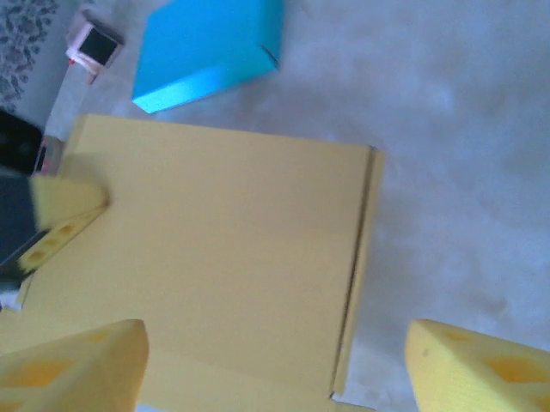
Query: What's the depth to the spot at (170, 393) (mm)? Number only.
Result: 176
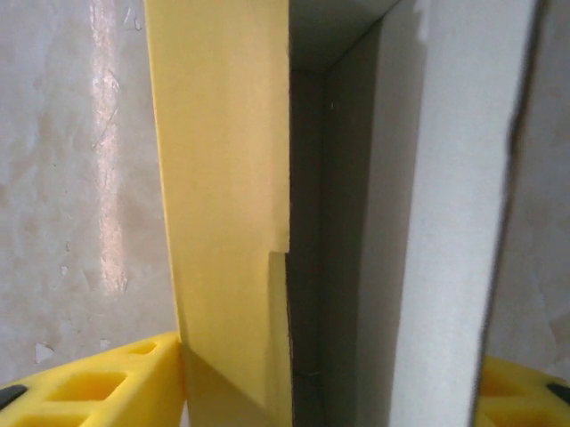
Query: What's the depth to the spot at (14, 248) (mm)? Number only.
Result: 215
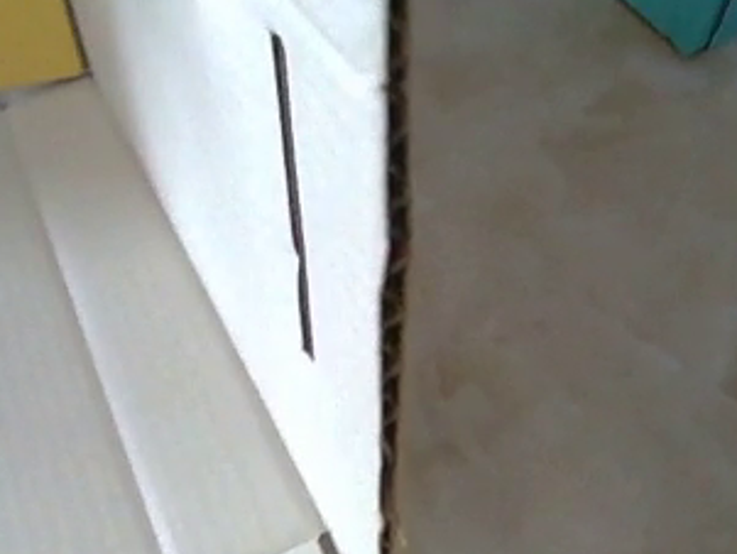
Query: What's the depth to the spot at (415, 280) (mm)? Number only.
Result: 271
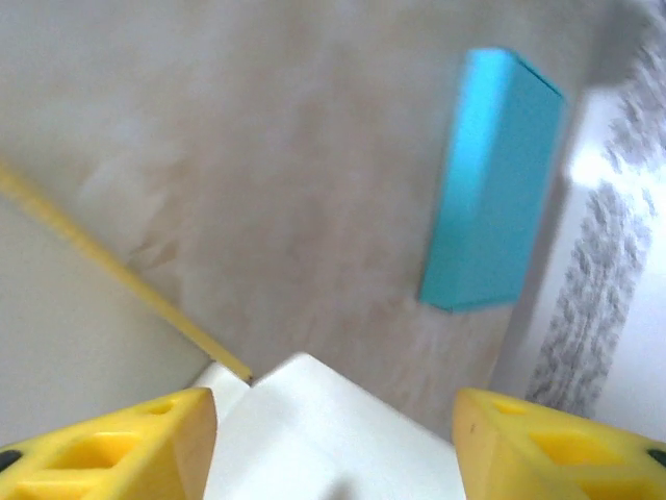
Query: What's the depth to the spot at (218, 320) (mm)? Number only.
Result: 210
